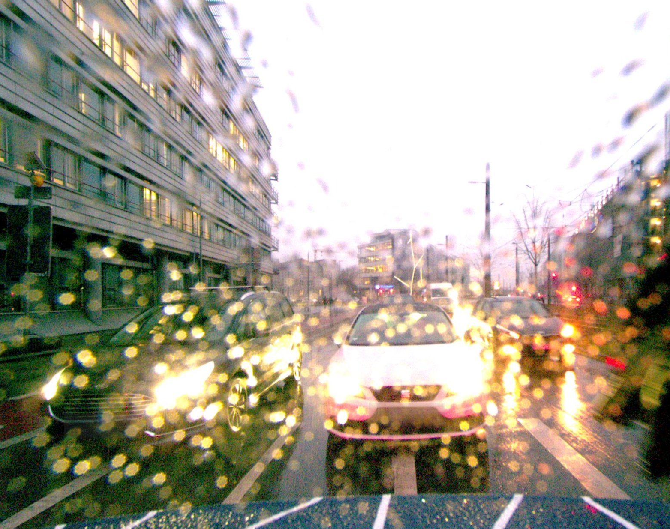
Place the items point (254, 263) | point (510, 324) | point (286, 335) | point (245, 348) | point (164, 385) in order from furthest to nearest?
point (254, 263), point (510, 324), point (286, 335), point (245, 348), point (164, 385)

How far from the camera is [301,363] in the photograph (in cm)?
750

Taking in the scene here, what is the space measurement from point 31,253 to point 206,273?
1836 cm

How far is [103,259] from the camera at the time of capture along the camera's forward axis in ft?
65.7

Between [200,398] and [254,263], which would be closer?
[200,398]

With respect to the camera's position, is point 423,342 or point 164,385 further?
point 423,342

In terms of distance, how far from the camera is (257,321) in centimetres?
609

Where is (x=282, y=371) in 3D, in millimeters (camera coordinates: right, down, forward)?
(-837, 1786, 6502)

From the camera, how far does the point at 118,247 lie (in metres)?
21.7

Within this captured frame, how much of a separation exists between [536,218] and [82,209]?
721 inches

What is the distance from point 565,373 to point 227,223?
102ft

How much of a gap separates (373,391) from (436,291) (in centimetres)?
2781

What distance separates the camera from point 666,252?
2.14 m

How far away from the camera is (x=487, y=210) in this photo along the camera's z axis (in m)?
23.3

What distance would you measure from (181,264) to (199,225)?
3.05 meters

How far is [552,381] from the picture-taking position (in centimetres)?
656

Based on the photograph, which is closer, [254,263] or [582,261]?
[254,263]

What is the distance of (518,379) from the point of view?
700cm

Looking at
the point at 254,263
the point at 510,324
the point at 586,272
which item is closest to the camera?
the point at 510,324

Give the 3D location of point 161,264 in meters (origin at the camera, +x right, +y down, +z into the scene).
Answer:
(-9.87, 0.16, 24.42)

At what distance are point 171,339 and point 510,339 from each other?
674 cm

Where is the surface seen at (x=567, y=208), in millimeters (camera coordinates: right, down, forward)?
(14378, -3460, 22716)

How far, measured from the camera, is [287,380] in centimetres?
683
